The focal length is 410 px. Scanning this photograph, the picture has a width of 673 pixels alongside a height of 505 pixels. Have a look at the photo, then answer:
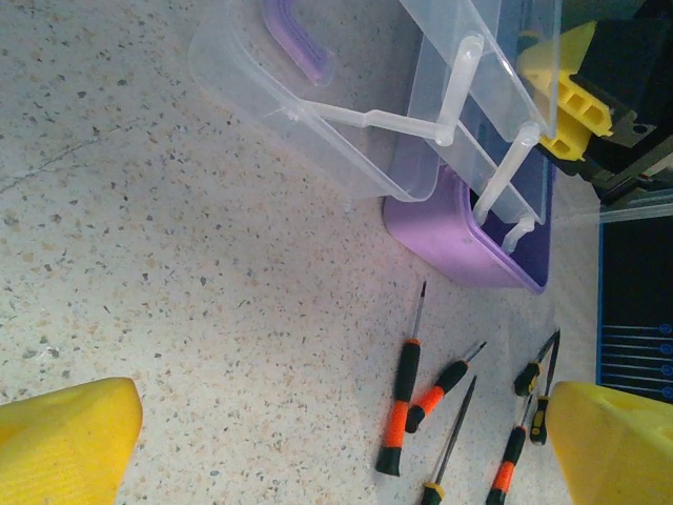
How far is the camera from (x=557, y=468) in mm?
523

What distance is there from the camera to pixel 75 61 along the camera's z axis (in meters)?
0.168

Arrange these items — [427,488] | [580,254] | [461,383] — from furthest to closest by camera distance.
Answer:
[580,254] → [461,383] → [427,488]

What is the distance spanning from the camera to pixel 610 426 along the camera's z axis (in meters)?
0.072

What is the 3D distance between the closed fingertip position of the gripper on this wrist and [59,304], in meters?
0.127

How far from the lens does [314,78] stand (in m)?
0.260

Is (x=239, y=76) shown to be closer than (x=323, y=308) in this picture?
Yes

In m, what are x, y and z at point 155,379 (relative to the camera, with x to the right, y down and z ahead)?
(-0.080, 0.056, 0.180)

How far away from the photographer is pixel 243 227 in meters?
0.219

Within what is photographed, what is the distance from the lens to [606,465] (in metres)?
0.074

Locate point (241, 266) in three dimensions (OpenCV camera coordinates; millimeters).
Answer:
(-50, 8, 216)

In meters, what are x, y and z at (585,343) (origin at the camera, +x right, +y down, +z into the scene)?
(0.406, 0.149, 0.661)

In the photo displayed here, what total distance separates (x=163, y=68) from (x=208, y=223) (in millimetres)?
77

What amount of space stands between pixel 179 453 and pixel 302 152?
0.174m

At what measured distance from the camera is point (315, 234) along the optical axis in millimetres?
257

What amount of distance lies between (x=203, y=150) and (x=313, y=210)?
7.8cm

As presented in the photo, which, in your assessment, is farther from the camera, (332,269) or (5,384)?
(332,269)

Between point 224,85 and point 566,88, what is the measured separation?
181 mm

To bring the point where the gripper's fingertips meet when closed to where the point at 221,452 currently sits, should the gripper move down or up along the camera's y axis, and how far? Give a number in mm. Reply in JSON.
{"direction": "down", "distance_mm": 64}

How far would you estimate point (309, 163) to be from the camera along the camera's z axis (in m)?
0.257

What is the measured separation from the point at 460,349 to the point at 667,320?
58.8cm

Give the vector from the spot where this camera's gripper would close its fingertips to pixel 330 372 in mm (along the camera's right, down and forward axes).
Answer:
(-5, 41, 162)

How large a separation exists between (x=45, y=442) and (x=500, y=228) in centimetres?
29.8

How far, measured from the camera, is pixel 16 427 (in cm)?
7.0

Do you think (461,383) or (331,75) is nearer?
(331,75)

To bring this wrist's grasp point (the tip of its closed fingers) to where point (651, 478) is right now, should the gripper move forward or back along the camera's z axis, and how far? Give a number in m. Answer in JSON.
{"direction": "back", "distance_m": 0.030}

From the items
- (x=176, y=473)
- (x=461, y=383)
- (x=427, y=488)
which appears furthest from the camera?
(x=461, y=383)
